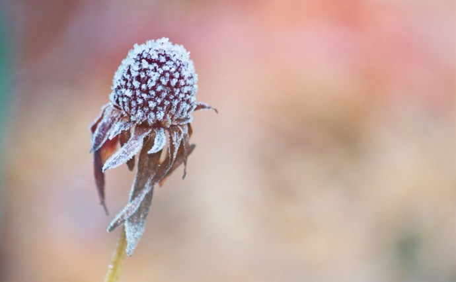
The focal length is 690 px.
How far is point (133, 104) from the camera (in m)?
0.13
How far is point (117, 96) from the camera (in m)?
0.13
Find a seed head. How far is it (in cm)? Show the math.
Pixel: (156, 84)
Edge pixels: (147, 121), (167, 38)
Apparent size = √((167 - 147)² + (121 - 38)²) = 85 px
True size ≈ 1.6 cm
Distance = focal length × true size / apparent size = 690 × 1.6 / 85 = 13.0 cm
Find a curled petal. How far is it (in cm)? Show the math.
Pixel: (98, 166)
Edge pixels: (106, 141), (106, 214)
Apparent size = 214 - 141 = 73 px
True size ≈ 1.5 cm
Distance = focal length × true size / apparent size = 690 × 1.5 / 73 = 14.2 cm
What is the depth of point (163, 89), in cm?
13.2
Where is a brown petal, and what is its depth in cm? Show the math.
Pixel: (139, 187)
Edge pixels: (110, 230), (152, 139)
Apparent size = √((152 - 110)² + (230 - 139)²) = 100 px
True size ≈ 1.9 cm
Distance = focal length × true size / apparent size = 690 × 1.9 / 100 = 13.1 cm
